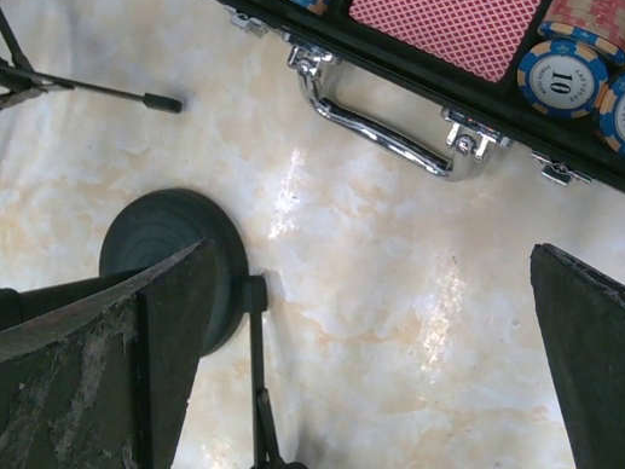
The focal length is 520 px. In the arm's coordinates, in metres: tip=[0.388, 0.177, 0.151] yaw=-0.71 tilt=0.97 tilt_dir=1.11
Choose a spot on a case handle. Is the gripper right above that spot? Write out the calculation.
Case handle: at (470, 139)
Spot straight below the gripper: (464, 235)
Error right in the picture ≈ 0.011 m
Error up in the picture ≈ 0.046 m
Picture right, in the arm's axes = (cos(yaw), sin(yaw)) = (cos(-0.71), sin(-0.71)) = (0.758, -0.652)
Picture up, in the arm's axes = (-sin(yaw), cos(yaw)) = (0.652, 0.758)
Move = error right × picture right + error up × picture up = 0.011 × (0.758, -0.652) + 0.046 × (0.652, 0.758) = (0.038, 0.028) m
Target = tip + move = (0.388, 0.177) + (0.038, 0.028) = (0.426, 0.205) m
Distance to move = √(0.038² + 0.028²) = 0.047 m
Lined up (within 0.02 m)? 0.047 ≥ 0.02, so no
